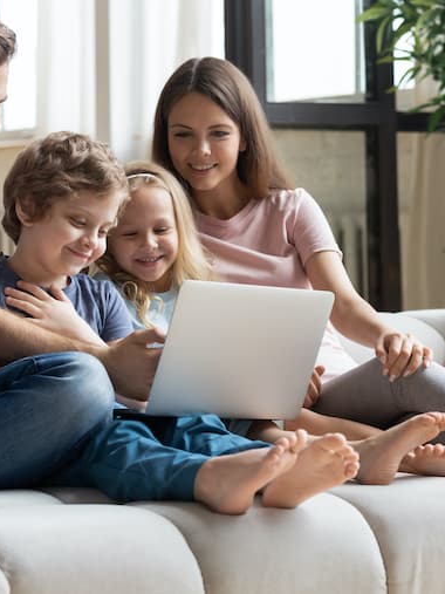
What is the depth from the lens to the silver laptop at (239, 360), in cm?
297.9
